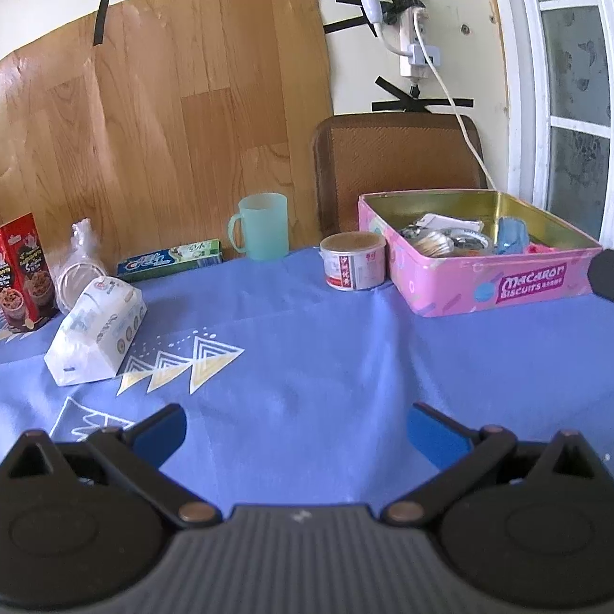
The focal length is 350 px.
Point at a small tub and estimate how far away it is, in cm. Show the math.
Location: (354, 260)
Edge pixels: (322, 262), (386, 259)
Apparent size = √((386 − 322)² + (262 − 259)²) = 64 px
Physical size ≈ 8.2 cm
Distance = focal length × physical size ÷ apparent size = 350 × 8.2 ÷ 64 = 44.8 cm
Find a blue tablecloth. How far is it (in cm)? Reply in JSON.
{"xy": [340, 359], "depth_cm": 33.8}
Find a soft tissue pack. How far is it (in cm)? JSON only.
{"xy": [97, 331], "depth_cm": 34.3}
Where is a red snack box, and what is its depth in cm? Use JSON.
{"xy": [21, 272], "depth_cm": 43.7}
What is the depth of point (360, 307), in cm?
41.1
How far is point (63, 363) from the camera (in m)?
0.324
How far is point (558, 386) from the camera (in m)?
0.263
